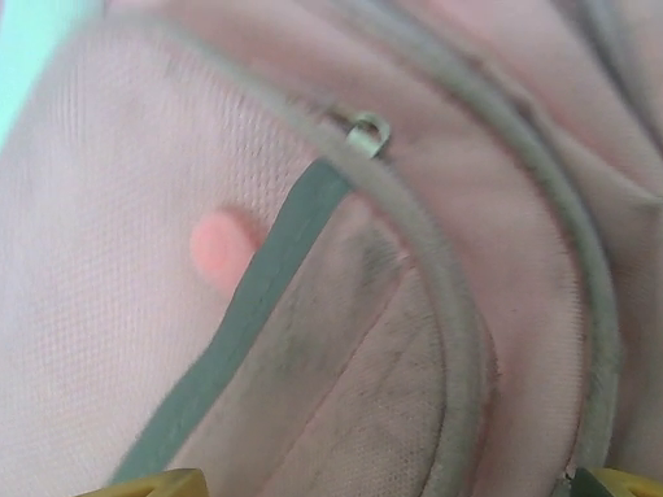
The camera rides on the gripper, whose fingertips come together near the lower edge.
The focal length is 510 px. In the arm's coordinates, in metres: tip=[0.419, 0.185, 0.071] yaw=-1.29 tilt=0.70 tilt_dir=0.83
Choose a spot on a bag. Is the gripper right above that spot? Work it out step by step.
Bag: at (356, 258)
Where the gripper would land: (392, 491)
Gap right in the picture ≈ -0.005 m
Gap up in the picture ≈ 0.044 m
Picture right, in the arm's axes = (cos(yaw), sin(yaw)) = (cos(-1.29), sin(-1.29)) = (0.277, -0.961)
Picture up, in the arm's axes = (-sin(yaw), cos(yaw)) = (0.961, 0.277)
Move = gap right × picture right + gap up × picture up = -0.005 × (0.277, -0.961) + 0.044 × (0.961, 0.277) = (0.041, 0.017) m
Target = tip + move = (0.419, 0.185) + (0.041, 0.017) = (0.460, 0.202) m
Distance to move = √(0.041² + 0.017²) = 0.044 m
Lined up (within 0.02 m)? 0.044 ≥ 0.02, so no
